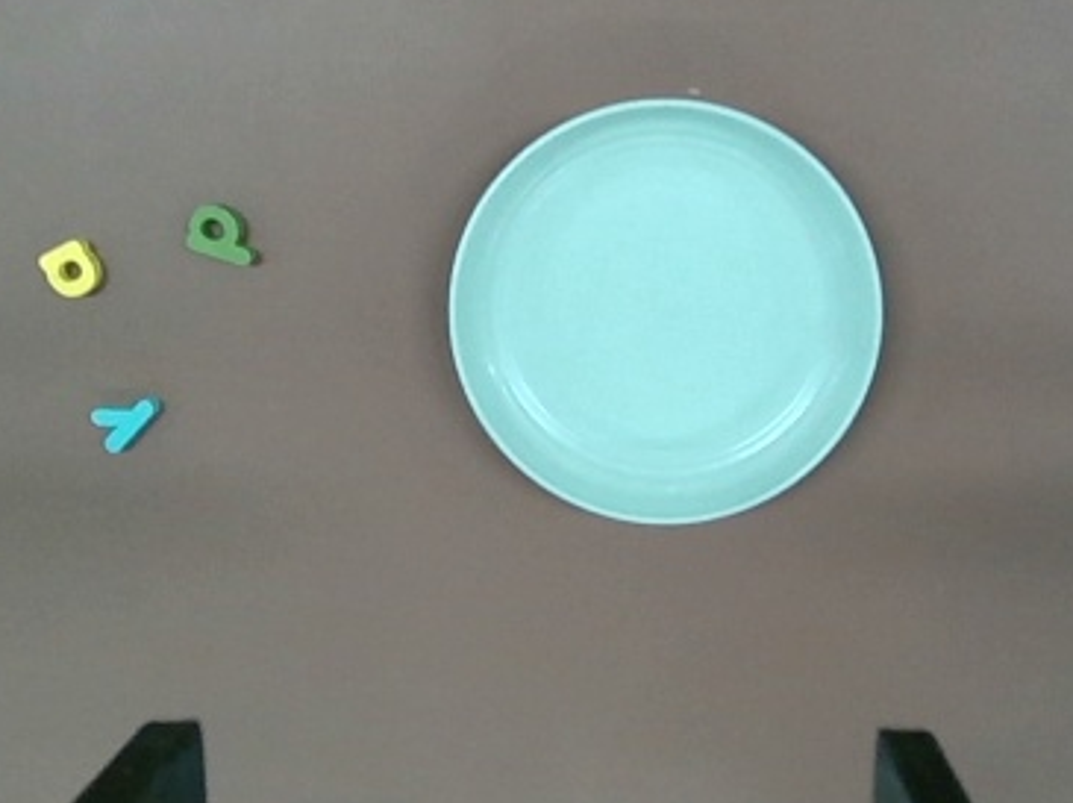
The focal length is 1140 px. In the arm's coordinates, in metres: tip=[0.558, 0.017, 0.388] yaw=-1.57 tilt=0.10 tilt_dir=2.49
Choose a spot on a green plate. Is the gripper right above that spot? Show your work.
Green plate: pixel (665, 307)
Going straight down, the gripper lands at: (640, 311)
Offset right in the picture ~ 0.012 m
Offset up in the picture ~ 0.002 m
Picture right, in the arm's axes = (cos(yaw), sin(yaw)) = (cos(-1.57), sin(-1.57)) = (0.001, -1.000)
Picture up, in the arm's axes = (-sin(yaw), cos(yaw)) = (1.000, 0.001)
Move = offset right * picture right + offset up * picture up = 0.012 * (0.001, -1.000) + 0.002 * (1.000, 0.001) = (0.002, -0.012) m
Goal = tip + move = (0.558, 0.017) + (0.002, -0.012) = (0.560, 0.005) m
Length of the move = sqrt(0.002**2 + (-0.012)**2) = 0.012 m
Lined up (within 0.02 m)? 0.012 < 0.02, so yes
